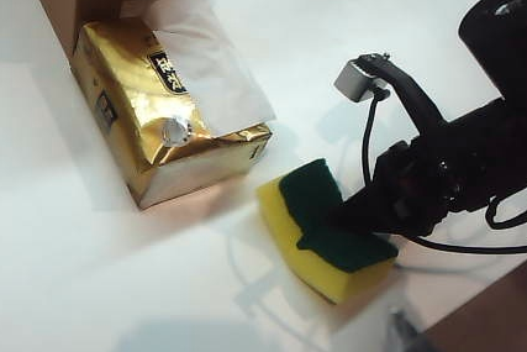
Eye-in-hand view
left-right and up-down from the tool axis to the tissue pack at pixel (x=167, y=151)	left: 2.9 cm, then down: 12.5 cm
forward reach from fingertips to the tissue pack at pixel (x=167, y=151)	24.6 cm
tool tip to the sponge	31.5 cm
